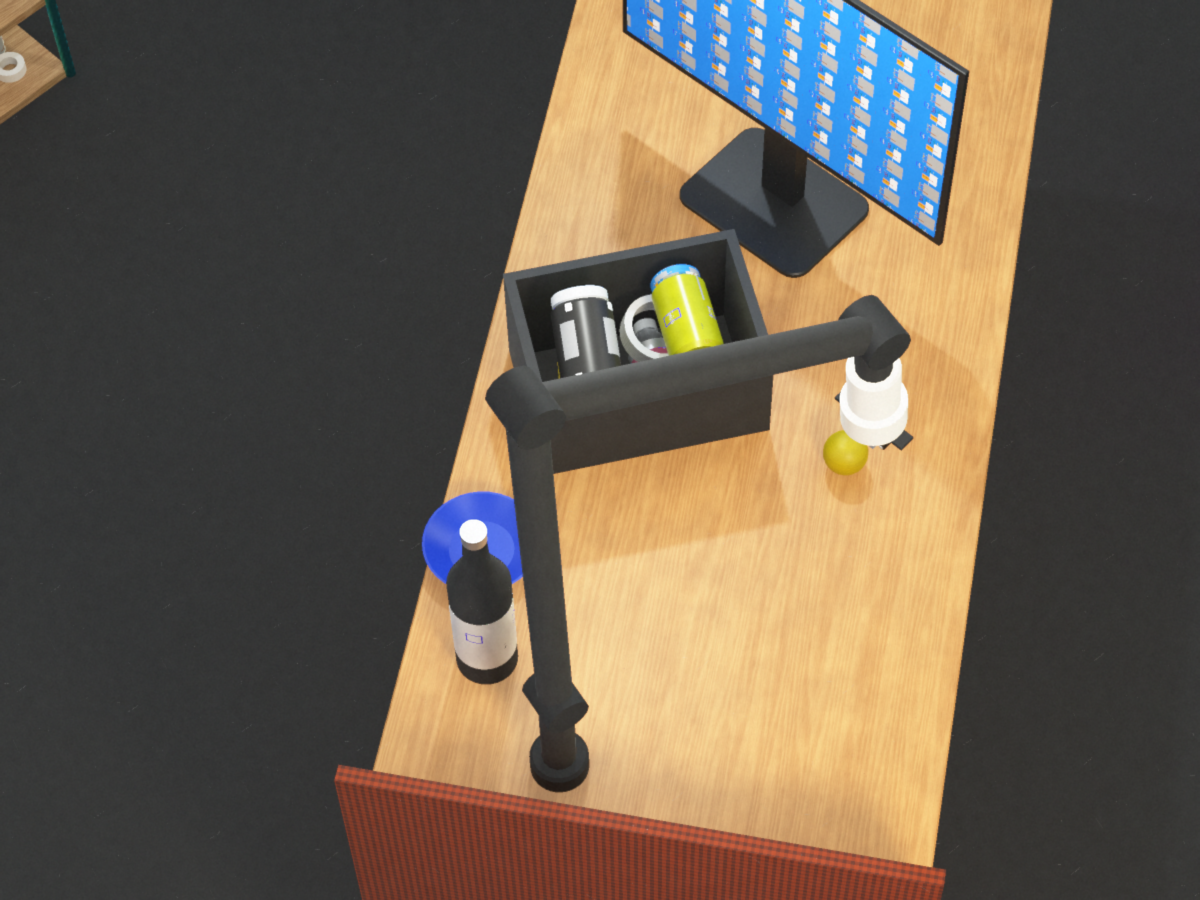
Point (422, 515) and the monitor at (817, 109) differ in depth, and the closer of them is the monitor at (817, 109).
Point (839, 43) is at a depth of 3.23 m.
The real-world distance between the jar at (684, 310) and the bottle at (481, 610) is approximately 0.50 m.
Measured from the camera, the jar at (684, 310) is 3.30 m away.
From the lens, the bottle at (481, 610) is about 3.06 m away.
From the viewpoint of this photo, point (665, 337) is 3.31 m away.
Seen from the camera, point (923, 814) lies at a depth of 3.11 m.
